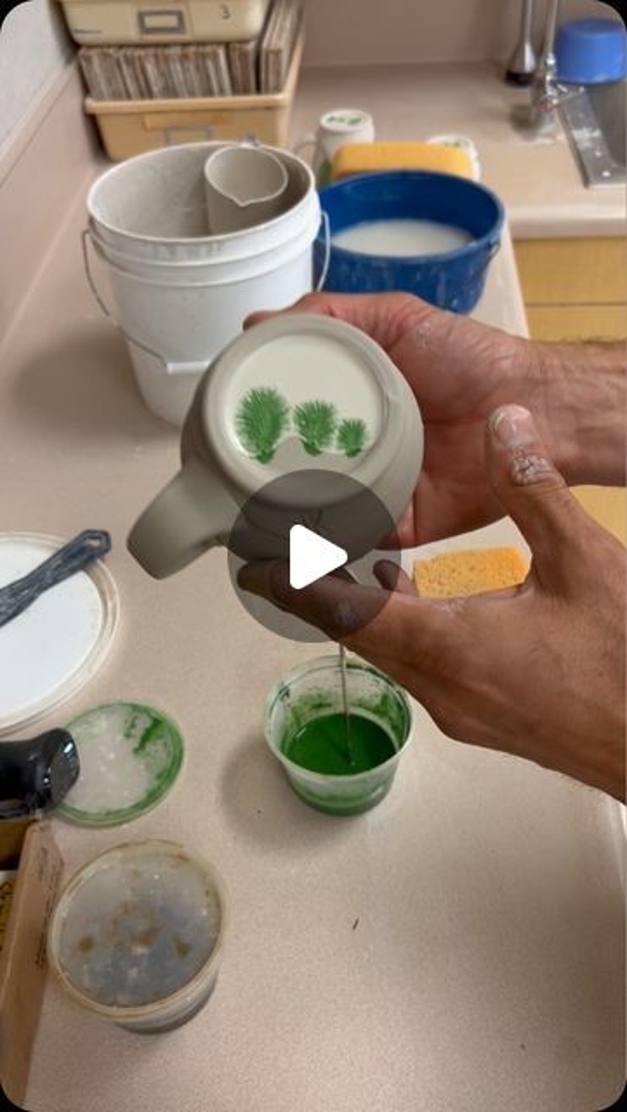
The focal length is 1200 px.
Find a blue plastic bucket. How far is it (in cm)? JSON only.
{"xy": [410, 204], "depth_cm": 139.8}
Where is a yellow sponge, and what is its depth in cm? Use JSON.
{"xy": [400, 158], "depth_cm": 142.7}
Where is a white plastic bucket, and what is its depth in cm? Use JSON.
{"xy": [191, 264], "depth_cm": 109.2}
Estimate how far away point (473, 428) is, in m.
1.148
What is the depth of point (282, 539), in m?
0.895
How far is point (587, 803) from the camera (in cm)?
95.2
